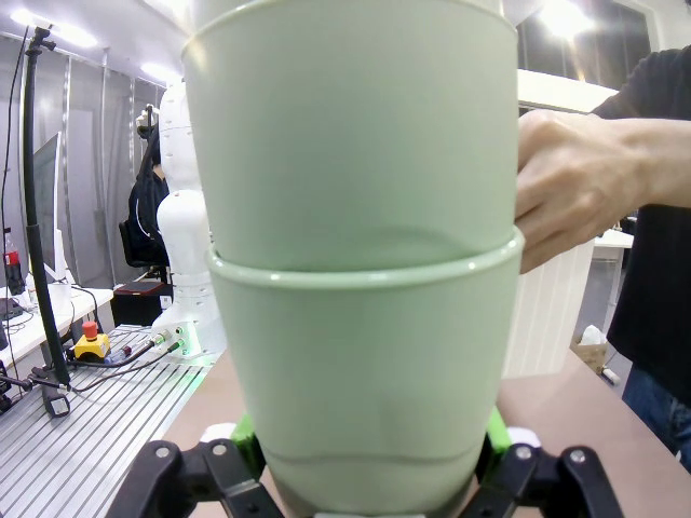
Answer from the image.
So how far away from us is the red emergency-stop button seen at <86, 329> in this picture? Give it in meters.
0.799 metres
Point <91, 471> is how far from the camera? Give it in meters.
0.474 metres
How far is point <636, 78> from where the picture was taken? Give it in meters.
0.428 metres
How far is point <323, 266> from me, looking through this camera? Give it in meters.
0.067 metres
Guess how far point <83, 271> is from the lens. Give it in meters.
3.506 metres
